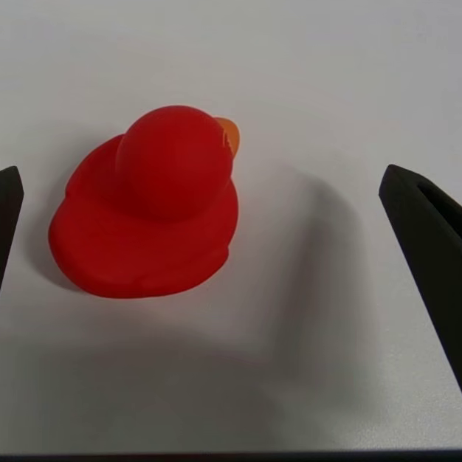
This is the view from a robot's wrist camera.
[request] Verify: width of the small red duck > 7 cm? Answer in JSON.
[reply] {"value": false}
